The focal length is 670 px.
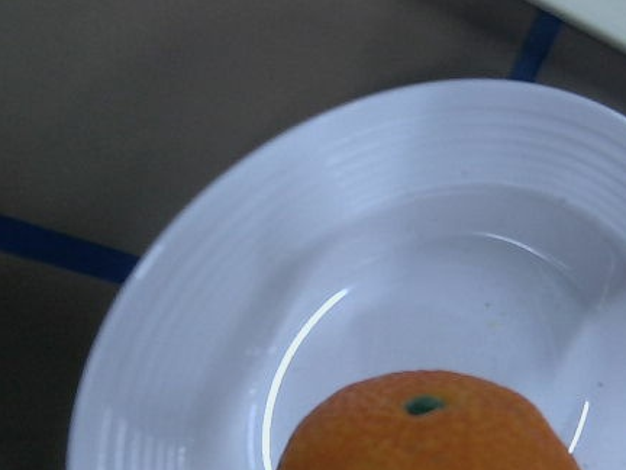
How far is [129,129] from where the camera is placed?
17.9cm

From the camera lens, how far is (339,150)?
163mm

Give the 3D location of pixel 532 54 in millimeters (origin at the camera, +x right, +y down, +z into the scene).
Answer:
(66, -54, 199)

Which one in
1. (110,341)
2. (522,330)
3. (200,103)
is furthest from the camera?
(522,330)

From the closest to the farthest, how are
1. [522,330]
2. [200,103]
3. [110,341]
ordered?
1. [110,341]
2. [200,103]
3. [522,330]

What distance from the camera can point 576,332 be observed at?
0.684ft

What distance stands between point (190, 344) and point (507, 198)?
94 millimetres

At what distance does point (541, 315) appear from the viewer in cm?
20.8

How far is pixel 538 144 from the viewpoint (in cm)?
17.3

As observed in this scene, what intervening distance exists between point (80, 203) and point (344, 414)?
0.09 m

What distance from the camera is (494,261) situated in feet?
0.65

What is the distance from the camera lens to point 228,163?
0.19 m

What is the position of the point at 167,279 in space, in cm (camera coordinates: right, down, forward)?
(-3.4, 1.1, 16.1)

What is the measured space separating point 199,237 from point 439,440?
0.07 m

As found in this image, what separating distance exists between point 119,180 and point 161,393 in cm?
5.6

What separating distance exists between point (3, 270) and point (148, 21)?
74 mm

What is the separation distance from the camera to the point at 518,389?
0.22m

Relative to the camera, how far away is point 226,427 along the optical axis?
191mm

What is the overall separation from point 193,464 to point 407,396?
2.99 inches

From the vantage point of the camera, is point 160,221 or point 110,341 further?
point 160,221

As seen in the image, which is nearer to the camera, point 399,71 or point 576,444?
point 399,71

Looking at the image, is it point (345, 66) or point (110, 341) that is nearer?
point (110, 341)

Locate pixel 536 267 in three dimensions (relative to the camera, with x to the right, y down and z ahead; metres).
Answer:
(0.068, 0.010, 0.199)
